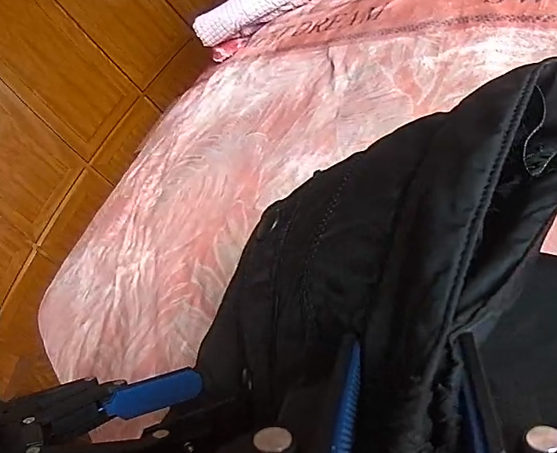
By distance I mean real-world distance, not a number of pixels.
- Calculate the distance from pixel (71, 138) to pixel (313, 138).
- It comes to 63.6 inches.
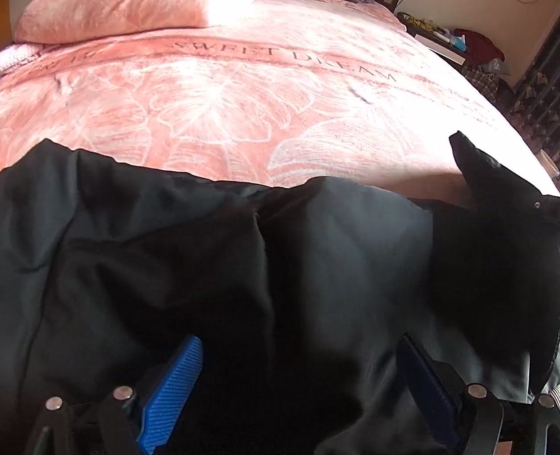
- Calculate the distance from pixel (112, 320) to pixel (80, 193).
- It comes to 3.8 inches.
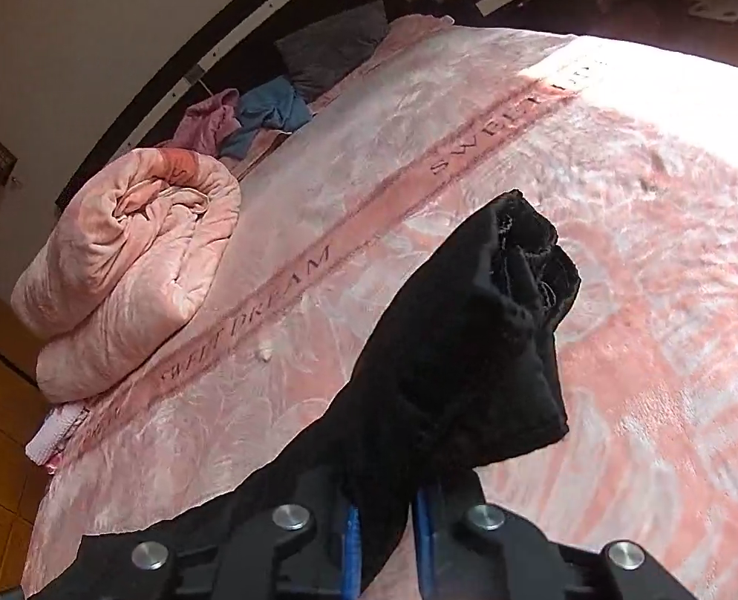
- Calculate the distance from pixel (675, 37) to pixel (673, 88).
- It comes to 52.3 inches.
